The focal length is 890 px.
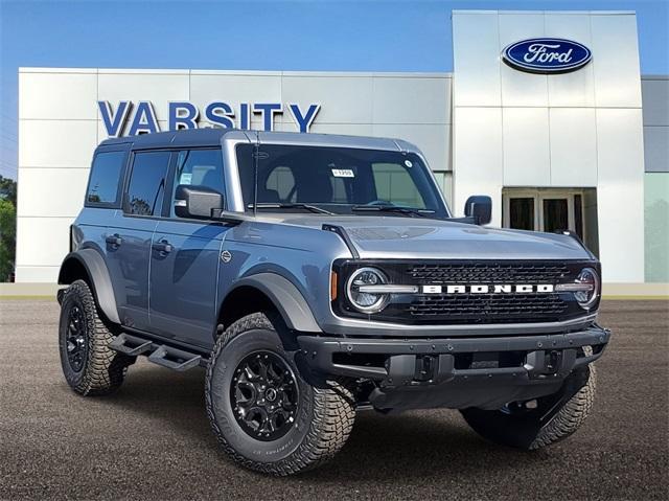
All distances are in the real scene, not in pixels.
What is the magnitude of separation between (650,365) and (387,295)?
6320mm

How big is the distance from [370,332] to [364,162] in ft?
7.49

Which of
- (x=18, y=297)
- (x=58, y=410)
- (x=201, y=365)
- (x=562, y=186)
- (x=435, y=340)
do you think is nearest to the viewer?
(x=435, y=340)

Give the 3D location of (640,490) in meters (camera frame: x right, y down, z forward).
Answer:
(1.70, 1.33, 4.92)

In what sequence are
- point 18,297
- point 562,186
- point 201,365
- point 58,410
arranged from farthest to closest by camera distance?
point 562,186, point 18,297, point 58,410, point 201,365

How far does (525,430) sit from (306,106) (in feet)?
76.3

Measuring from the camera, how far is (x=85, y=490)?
15.6 feet

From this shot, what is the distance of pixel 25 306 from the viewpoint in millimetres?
18188

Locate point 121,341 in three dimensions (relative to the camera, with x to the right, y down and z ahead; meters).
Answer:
(-1.70, 0.73, 7.08)

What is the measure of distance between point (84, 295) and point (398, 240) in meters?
3.59

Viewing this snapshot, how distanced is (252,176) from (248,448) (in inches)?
77.3

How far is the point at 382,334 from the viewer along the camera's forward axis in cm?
464

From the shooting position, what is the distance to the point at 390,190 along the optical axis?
22.2 ft

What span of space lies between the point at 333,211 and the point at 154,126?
2279 centimetres

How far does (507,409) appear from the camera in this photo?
235 inches

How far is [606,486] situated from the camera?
4.96 m

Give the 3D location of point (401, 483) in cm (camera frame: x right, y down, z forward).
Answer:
(38, 131, 498)

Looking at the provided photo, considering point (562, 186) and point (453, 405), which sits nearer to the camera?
point (453, 405)

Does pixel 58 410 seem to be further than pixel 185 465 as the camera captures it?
Yes

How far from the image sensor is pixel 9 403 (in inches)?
286

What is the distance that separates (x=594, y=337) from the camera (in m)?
5.13

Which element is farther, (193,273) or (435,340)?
(193,273)

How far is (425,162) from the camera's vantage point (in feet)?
23.1
